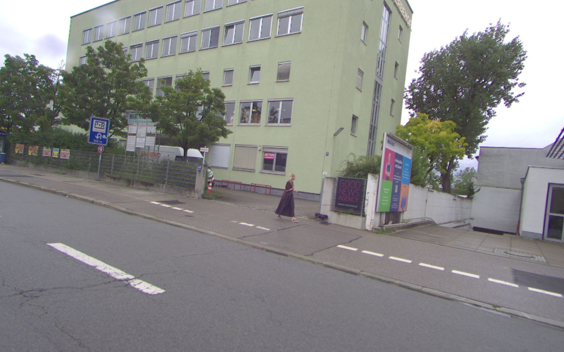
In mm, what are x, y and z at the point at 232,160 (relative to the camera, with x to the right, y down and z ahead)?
(-3980, -1203, 27825)

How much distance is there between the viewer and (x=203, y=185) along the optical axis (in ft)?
54.9

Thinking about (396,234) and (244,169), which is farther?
(244,169)

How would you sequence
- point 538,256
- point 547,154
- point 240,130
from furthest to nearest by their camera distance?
point 547,154 > point 240,130 > point 538,256

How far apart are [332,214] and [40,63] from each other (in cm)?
2880

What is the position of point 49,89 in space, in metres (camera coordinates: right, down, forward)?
(-18.33, -6.60, 26.96)

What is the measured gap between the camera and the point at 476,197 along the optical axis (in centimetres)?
3760

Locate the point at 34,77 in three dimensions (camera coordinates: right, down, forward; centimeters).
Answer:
(-1980, -758, 2737)

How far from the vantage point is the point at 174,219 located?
11.1 meters

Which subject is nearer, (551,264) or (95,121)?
(551,264)

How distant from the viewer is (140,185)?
19142 mm

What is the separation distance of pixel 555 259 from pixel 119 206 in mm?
14308

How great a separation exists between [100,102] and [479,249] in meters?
22.0

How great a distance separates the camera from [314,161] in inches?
932

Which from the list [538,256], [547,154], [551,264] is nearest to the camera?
[551,264]

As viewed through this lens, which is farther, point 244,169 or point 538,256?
point 244,169

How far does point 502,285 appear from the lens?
718 cm

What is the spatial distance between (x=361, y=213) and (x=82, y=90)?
20773mm

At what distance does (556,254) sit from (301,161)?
15.1 m

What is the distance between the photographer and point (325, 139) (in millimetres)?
23278

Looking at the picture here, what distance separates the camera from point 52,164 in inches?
969

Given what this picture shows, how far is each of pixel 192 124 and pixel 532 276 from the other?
14586 mm

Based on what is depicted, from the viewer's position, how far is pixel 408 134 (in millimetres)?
18596
